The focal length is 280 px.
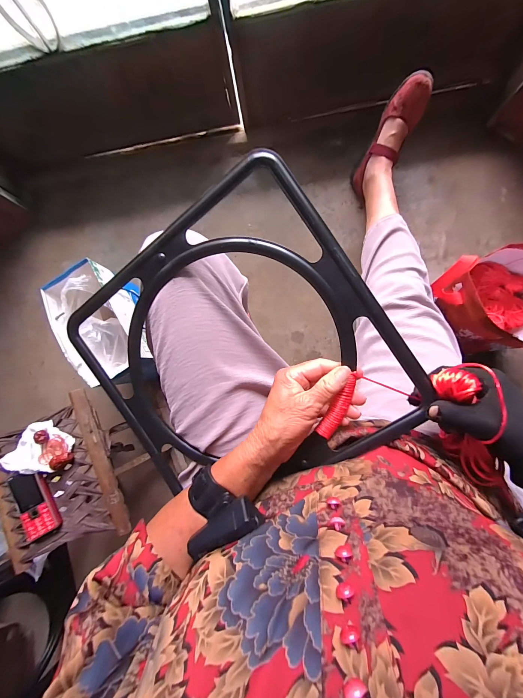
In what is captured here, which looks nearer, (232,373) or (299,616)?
(299,616)

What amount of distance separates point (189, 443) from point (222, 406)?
0.211 ft

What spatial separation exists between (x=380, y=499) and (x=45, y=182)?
116.0 cm

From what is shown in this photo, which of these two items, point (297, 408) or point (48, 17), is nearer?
point (297, 408)

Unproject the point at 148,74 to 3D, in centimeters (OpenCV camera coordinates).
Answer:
(-29.3, -71.0, 72.3)

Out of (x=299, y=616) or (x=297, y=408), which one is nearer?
(x=299, y=616)

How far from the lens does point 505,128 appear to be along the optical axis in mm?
727

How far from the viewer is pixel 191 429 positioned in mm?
333

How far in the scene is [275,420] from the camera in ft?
0.94

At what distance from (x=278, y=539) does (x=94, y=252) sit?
38.82 inches

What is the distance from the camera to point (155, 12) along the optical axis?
0.54 metres

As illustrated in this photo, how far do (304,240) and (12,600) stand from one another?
1341mm

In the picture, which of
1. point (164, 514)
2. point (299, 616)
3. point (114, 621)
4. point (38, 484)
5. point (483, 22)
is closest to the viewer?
point (299, 616)

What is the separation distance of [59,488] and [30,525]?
6.9 centimetres

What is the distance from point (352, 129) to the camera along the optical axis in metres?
0.82

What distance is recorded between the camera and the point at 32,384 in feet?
2.90

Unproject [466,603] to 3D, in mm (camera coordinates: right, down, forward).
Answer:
(119, 148, 162)

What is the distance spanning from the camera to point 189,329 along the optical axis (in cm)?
31.8

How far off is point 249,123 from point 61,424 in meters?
0.92

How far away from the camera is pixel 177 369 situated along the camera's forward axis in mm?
324

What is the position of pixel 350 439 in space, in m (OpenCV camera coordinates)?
(0.098, 0.099, 0.305)

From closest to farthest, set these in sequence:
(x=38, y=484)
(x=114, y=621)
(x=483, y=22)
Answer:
(x=114, y=621), (x=38, y=484), (x=483, y=22)

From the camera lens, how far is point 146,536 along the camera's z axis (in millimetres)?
285
